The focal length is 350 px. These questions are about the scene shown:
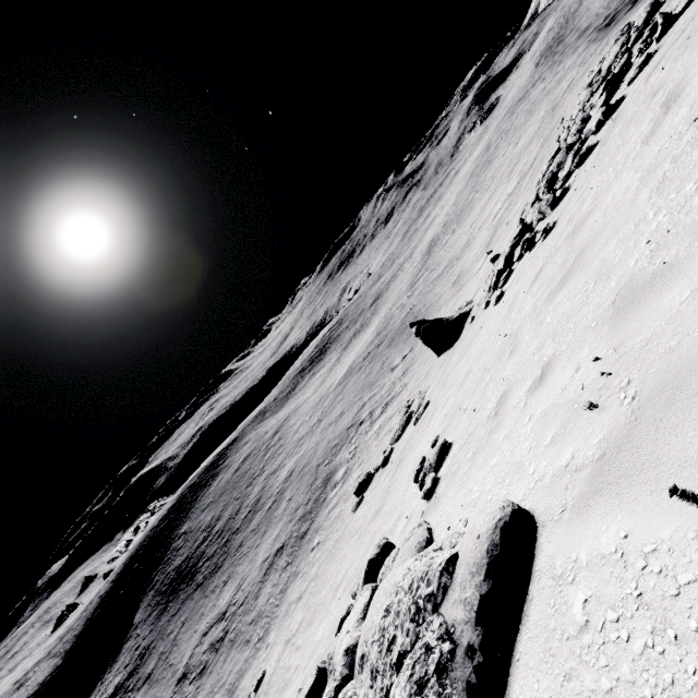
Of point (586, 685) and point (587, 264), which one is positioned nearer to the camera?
point (586, 685)

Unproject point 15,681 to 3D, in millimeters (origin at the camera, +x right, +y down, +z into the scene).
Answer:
(-51732, 51563, 54188)

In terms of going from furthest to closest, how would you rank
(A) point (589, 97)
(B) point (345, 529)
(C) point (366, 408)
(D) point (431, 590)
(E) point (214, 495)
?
(E) point (214, 495), (C) point (366, 408), (A) point (589, 97), (B) point (345, 529), (D) point (431, 590)

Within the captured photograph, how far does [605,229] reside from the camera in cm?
511

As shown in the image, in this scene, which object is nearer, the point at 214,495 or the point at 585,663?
the point at 585,663

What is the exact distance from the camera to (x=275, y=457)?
123ft

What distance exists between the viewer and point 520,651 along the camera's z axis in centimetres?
211

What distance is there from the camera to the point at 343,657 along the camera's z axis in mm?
4258

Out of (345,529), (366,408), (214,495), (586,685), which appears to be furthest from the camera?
(214,495)

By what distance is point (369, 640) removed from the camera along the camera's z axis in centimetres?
380

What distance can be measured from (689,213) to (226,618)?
2993cm

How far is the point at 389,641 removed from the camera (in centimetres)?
319

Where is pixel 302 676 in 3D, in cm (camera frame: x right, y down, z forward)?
(-120, 850, 905)

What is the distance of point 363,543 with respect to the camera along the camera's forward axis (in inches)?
421

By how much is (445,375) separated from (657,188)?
373 inches

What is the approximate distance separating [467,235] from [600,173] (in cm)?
2756

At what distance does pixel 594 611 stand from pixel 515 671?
0.69 m

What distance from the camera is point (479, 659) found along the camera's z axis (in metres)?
2.24

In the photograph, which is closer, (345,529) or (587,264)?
(587,264)

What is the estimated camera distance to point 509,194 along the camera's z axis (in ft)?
91.2

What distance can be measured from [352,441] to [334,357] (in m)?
35.1

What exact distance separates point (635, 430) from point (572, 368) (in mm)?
1444

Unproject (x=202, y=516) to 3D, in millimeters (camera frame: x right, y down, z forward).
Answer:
(-18783, 21436, 44688)
